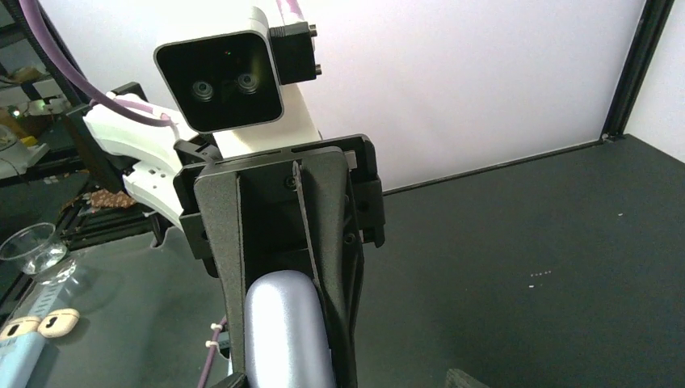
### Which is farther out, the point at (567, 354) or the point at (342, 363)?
point at (567, 354)

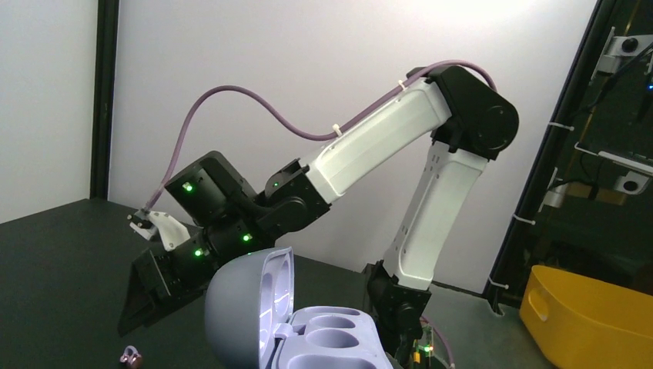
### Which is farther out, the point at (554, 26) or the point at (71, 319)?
point at (554, 26)

